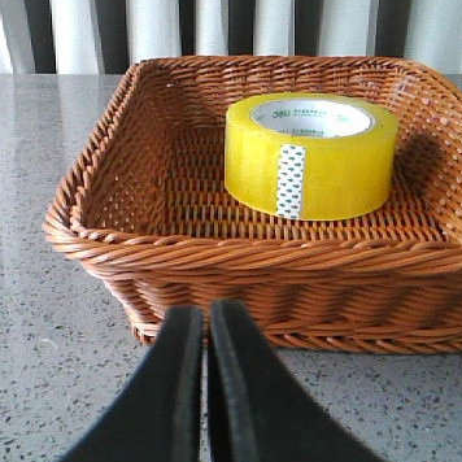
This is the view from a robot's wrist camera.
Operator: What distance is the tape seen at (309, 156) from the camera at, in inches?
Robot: 14.6
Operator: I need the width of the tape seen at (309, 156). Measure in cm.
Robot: 10.7
